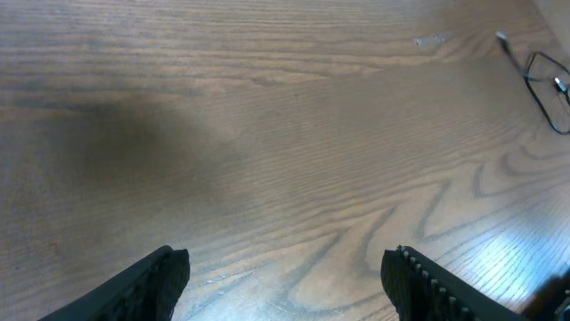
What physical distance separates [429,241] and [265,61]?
0.29 metres

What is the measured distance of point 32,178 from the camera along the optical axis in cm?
22.0

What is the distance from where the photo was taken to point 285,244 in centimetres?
28.2

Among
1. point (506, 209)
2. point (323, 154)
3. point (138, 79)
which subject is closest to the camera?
point (138, 79)

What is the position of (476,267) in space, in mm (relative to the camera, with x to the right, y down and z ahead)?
(244, 138, 371)

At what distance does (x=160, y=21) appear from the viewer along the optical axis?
0.30 meters

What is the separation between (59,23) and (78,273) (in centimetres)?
22.3

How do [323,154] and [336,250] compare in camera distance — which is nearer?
[336,250]

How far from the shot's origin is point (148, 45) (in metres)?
0.29

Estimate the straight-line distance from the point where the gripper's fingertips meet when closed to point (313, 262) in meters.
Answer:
0.20

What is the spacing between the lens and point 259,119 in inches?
12.39

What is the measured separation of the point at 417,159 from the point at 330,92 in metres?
0.15

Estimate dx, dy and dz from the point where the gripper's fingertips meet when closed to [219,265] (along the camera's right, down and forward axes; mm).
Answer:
(-59, 58, 158)

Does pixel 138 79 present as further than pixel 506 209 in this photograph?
No

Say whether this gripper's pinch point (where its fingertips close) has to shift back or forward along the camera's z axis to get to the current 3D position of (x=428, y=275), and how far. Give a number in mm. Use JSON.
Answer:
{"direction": "back", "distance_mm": 20}

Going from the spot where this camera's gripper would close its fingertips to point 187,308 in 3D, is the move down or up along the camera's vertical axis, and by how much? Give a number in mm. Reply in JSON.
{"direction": "down", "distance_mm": 86}

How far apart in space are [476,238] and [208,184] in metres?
0.36

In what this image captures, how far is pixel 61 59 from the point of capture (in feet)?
0.84

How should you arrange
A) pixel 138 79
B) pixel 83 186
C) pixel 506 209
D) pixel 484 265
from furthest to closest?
pixel 506 209
pixel 484 265
pixel 138 79
pixel 83 186

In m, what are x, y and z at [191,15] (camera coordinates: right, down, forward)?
(-0.108, -0.163, 0.322)

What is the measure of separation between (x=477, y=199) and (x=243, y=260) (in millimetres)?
350

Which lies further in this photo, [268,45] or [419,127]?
[419,127]

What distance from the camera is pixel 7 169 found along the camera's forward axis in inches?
8.50

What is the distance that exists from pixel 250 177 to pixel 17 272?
0.19 meters

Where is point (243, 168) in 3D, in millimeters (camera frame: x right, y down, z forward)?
(-44, 8, 290)

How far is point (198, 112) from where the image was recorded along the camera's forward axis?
0.29m

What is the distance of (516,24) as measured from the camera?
65.5 centimetres
